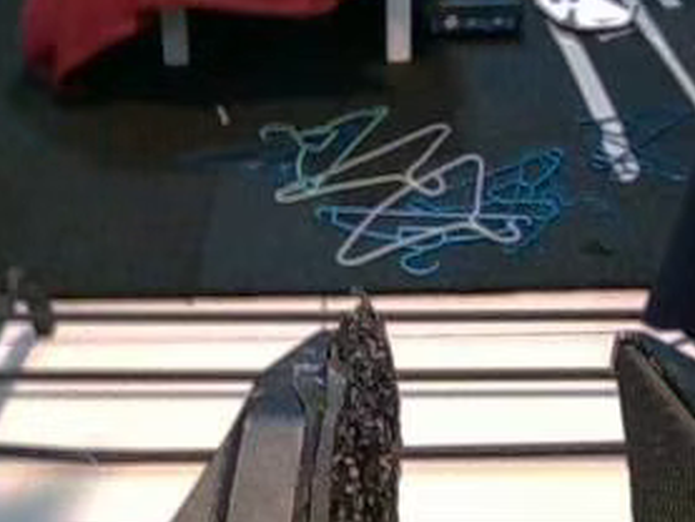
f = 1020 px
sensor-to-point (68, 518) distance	104 cm
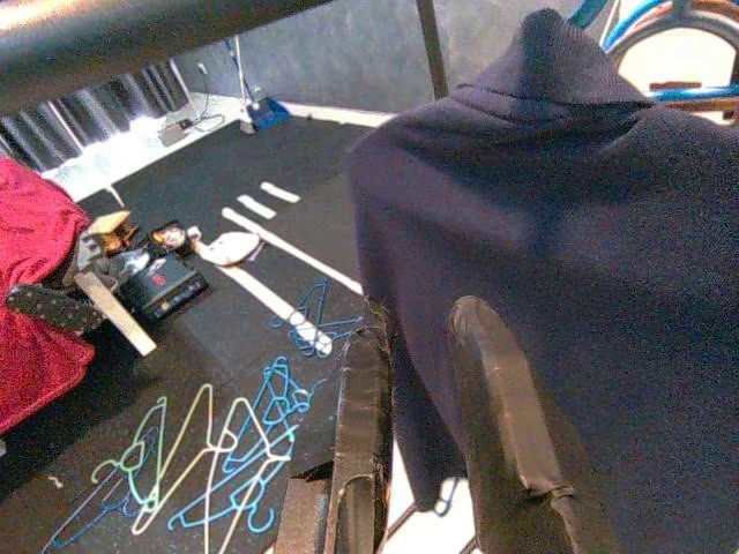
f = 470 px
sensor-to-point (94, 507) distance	102 cm
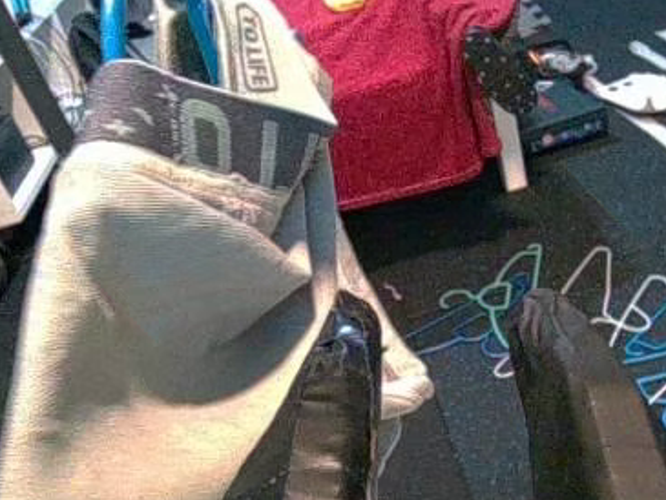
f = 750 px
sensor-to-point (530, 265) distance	133 cm
